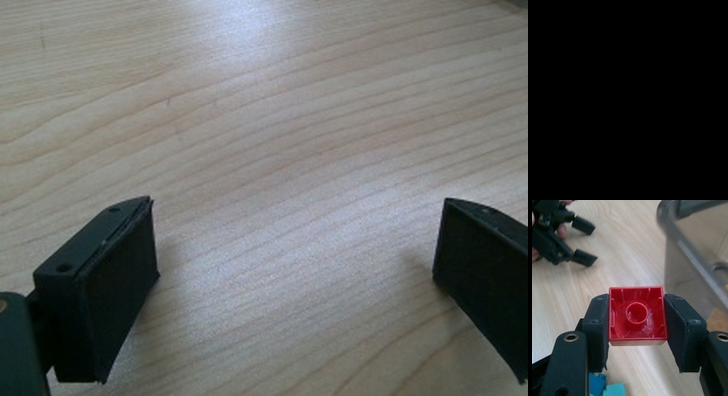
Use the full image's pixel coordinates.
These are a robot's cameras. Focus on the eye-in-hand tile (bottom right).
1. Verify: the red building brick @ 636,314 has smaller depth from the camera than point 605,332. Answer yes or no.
no
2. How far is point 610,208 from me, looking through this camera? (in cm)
That's 39 cm.
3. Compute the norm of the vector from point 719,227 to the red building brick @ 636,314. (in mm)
~206 mm
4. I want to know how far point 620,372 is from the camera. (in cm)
Around 22 cm.
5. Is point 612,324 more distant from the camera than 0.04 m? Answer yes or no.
yes
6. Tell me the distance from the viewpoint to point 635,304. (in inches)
4 in.
